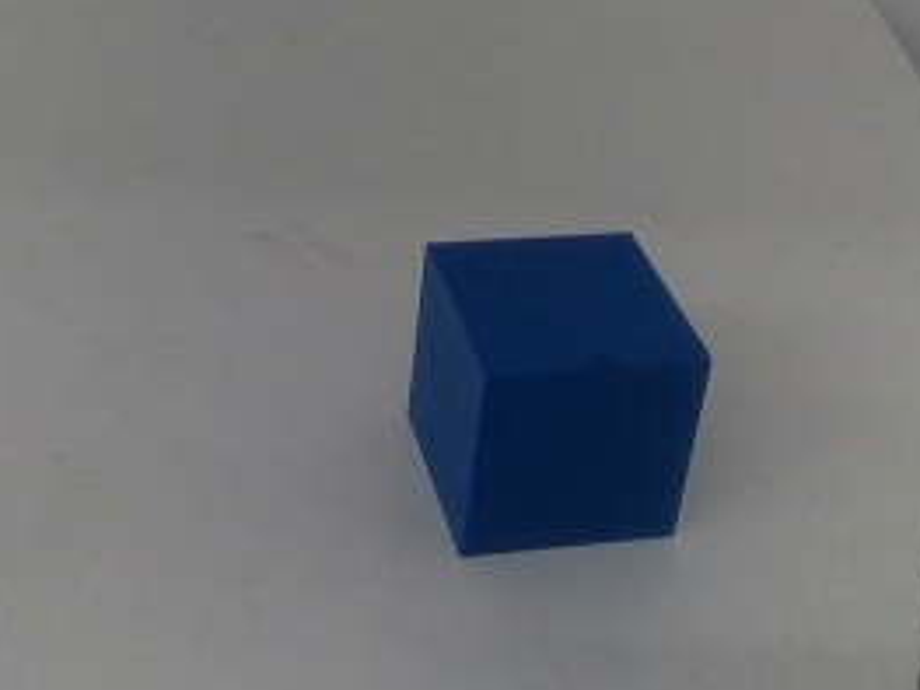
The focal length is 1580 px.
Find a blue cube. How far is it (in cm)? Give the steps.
Pixel: (557, 352)
Edge pixels: (550, 240), (569, 544)
Size in the image = √((569 − 550)² + (544 − 240)²) = 305 px
True size ≈ 6.8 cm
Distance = focal length × true size / size in the image = 1580 × 6.8 / 305 = 35.2 cm
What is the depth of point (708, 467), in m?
0.387
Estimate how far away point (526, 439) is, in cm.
33.5
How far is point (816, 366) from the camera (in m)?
0.428
